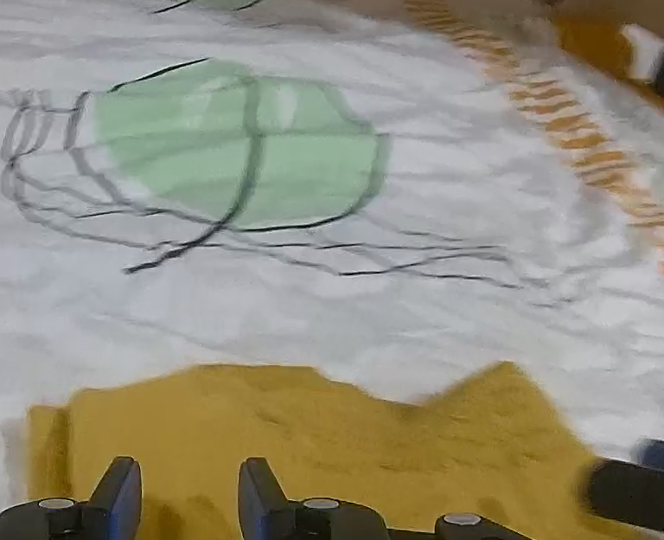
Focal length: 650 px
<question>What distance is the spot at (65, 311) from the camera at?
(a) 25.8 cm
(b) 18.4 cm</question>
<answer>a</answer>
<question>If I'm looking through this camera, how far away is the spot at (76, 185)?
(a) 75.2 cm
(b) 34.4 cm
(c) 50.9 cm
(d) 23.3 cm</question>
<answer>b</answer>
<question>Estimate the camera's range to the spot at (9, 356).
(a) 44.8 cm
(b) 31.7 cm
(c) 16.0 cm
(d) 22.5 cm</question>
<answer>d</answer>
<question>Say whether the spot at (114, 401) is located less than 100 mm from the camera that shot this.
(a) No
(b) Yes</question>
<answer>a</answer>
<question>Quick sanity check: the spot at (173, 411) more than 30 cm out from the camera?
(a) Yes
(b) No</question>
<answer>b</answer>
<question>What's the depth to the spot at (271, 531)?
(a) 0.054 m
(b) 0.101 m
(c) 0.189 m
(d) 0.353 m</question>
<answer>b</answer>
